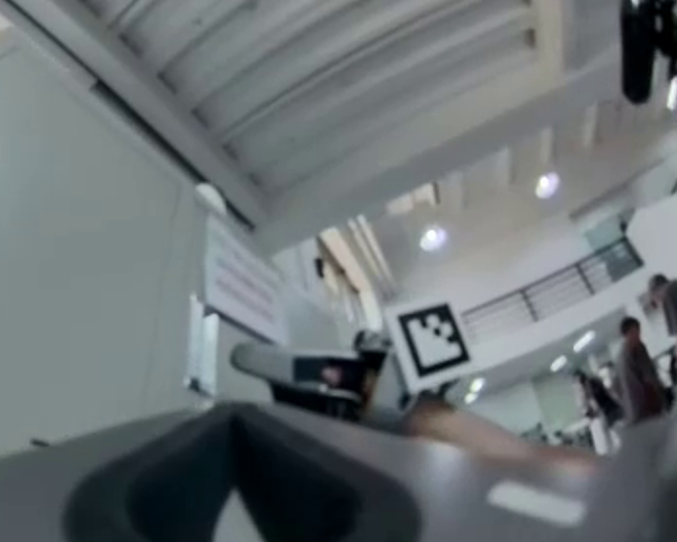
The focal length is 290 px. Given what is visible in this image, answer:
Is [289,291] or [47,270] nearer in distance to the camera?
[47,270]

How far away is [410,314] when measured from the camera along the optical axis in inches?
9.46

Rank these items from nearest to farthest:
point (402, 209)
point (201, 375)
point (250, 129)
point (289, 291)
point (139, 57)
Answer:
point (201, 375) → point (289, 291) → point (139, 57) → point (250, 129) → point (402, 209)

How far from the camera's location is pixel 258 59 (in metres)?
1.097

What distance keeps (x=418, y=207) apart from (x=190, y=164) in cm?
528.7

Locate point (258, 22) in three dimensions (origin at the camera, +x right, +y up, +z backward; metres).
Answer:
(-0.250, 1.040, -0.974)

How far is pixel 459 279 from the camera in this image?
707.5 cm

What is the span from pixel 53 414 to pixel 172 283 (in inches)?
6.76

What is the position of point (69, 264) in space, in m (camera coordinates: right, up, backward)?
(-0.193, 0.004, -0.155)

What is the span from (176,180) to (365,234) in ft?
18.566

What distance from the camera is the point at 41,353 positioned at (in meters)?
0.117

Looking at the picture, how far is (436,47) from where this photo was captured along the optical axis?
1.281 metres

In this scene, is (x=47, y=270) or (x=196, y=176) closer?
(x=47, y=270)

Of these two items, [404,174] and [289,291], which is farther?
[404,174]

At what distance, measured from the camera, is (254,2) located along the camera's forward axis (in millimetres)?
908

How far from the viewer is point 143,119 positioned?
0.974 meters

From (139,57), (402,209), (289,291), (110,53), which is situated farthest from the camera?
(402,209)

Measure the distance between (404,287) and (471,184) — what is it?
9.230 feet

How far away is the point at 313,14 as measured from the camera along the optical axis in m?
1.016

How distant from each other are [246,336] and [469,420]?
0.860 feet

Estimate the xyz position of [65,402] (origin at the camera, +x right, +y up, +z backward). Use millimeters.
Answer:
(-162, -89, -122)

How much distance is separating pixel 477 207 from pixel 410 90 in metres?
5.489

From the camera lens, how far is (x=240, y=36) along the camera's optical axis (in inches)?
39.25
